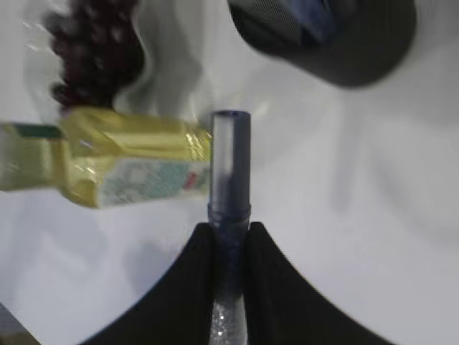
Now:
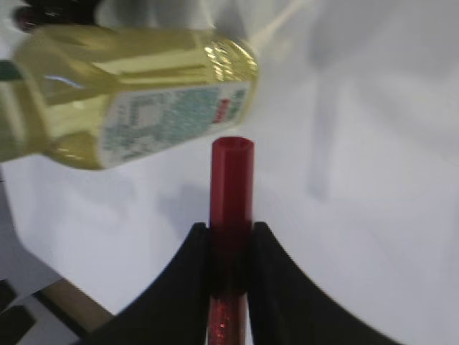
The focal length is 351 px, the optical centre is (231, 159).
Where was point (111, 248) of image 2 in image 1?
[71, 297]
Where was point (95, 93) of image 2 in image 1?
[105, 155]
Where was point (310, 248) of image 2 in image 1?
hidden
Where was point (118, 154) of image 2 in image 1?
[111, 199]
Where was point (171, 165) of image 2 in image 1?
[144, 222]
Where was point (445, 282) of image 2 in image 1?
hidden
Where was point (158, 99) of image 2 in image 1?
[146, 165]
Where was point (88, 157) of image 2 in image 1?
[88, 197]
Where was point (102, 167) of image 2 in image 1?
[97, 206]
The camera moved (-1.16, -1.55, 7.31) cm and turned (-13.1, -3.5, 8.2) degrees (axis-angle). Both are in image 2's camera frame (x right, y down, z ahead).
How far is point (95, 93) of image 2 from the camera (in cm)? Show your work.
In image 1: (105, 155)
Lens distortion: small
Corrected for the turn = (105, 155) rotated by (13.1, 3.5, -8.2) degrees = (121, 91)
Parallax in x = 121 - 95 = 26 px
Pixels from centre = 121 - 231 = -110 px
Depth = (focal length · move right - pixels from centre · move ahead) / parallax = (351 · (-1.16) - (-110) · 7.31) / 26 = (-407.16 - (-804.1)) / 26 = 396.94 / 26 = 15.3 cm
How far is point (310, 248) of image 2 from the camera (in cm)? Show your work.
In image 1: hidden, so can't triangulate
Estimated depth ≈ 26.1 cm
